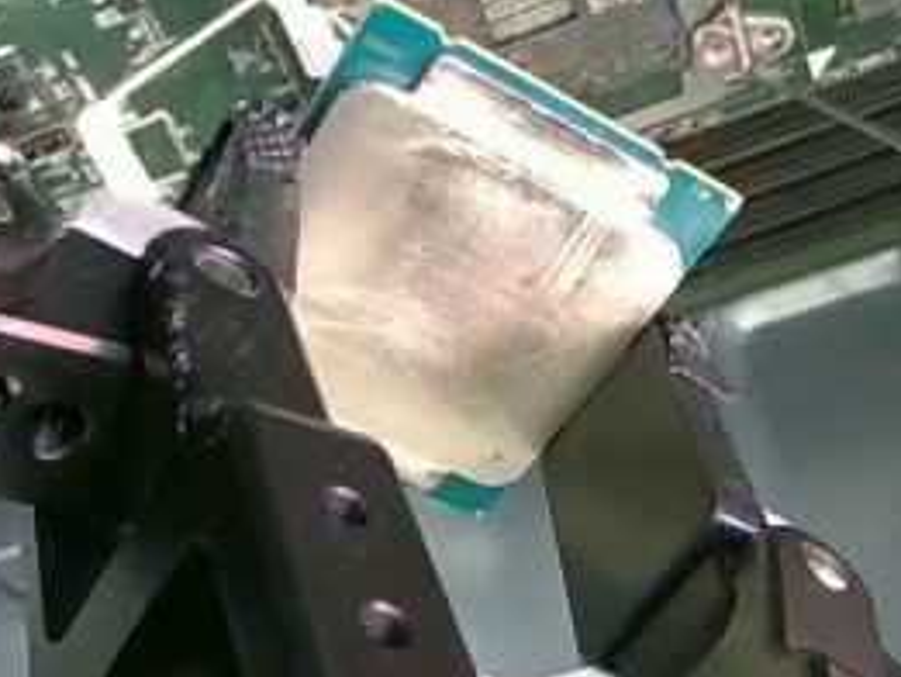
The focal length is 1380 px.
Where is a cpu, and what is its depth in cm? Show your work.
Location: (488, 257)
Edges: (297, 178), (612, 358)
Apparent size = √((612 - 297)² + (358 - 178)²) = 363 px
True size ≈ 4.0 cm
Distance = focal length × true size / apparent size = 1380 × 4.0 / 363 = 15.2 cm
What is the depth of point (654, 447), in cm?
14.0
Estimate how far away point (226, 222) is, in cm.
13.0
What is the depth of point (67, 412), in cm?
11.0
